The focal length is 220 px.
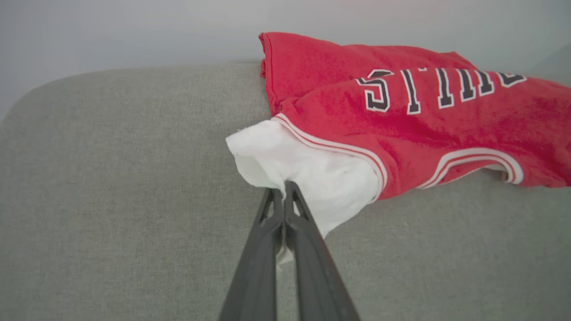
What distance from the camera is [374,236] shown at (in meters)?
0.21

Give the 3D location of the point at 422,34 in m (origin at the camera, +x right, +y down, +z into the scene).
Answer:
(0.228, -0.197, 0.351)

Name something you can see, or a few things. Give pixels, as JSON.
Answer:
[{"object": "white sleeve", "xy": [308, 169]}]

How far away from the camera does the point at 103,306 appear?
181mm

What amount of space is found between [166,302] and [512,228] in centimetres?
34.2

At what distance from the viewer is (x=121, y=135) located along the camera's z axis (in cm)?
23.9

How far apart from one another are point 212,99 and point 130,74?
0.12m

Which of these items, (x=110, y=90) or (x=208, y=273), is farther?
(x=110, y=90)

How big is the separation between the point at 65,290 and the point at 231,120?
8.82 inches

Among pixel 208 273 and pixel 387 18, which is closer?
pixel 208 273

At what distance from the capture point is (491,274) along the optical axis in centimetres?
19.7

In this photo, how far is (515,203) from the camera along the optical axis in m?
0.22

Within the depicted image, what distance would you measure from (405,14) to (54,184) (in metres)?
0.50

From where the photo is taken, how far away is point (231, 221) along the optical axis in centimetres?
20.8

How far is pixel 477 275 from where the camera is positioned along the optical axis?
0.20 meters

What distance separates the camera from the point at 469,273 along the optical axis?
197 millimetres

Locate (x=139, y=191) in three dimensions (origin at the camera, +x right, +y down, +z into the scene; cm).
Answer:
(-14.5, 3.8, 21.7)
